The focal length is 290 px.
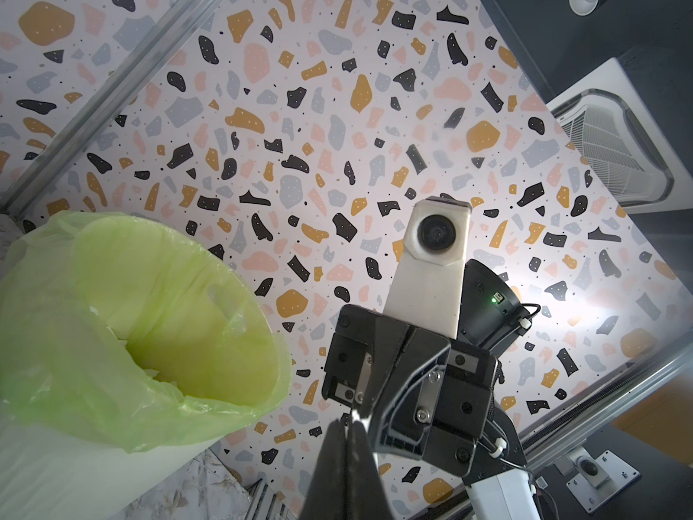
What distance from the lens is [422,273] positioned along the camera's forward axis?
178 mm

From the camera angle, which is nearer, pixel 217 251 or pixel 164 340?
pixel 164 340

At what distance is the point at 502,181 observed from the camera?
595 millimetres

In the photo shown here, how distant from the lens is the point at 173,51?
55.9cm

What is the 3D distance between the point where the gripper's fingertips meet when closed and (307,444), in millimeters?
631

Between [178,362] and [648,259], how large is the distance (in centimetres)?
90.2

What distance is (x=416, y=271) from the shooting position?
0.180 m

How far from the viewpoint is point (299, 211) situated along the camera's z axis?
1.958 ft

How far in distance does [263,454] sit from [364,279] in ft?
1.390

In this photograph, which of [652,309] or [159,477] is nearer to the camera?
[159,477]

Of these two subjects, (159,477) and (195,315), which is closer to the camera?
(159,477)

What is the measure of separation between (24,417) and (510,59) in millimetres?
821

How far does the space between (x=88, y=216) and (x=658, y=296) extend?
936 mm

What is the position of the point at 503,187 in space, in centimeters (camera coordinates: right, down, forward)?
(32.1, -13.6, 59.6)

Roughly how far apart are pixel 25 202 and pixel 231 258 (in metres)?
0.400

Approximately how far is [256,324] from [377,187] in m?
0.339

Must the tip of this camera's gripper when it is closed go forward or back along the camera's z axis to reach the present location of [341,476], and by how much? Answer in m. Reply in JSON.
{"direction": "back", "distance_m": 0.024}

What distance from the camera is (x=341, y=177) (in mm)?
593

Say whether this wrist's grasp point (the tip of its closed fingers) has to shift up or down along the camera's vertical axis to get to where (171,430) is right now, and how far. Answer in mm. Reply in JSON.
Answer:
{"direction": "down", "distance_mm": 74}

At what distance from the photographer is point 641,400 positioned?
1.826 feet

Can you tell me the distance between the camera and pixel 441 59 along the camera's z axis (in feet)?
1.896

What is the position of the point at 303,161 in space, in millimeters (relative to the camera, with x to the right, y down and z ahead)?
(-85, -182, 589)

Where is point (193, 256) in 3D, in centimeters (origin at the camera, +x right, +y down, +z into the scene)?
(-22.5, -0.4, 43.2)

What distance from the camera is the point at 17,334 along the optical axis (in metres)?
0.203

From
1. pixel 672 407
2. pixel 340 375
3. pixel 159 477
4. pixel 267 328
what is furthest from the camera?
pixel 672 407

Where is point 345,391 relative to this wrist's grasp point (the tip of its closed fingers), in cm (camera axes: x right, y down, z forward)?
(-0.1, 3.0, 10.2)

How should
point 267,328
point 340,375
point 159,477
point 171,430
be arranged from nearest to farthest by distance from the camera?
1. point 340,375
2. point 171,430
3. point 159,477
4. point 267,328
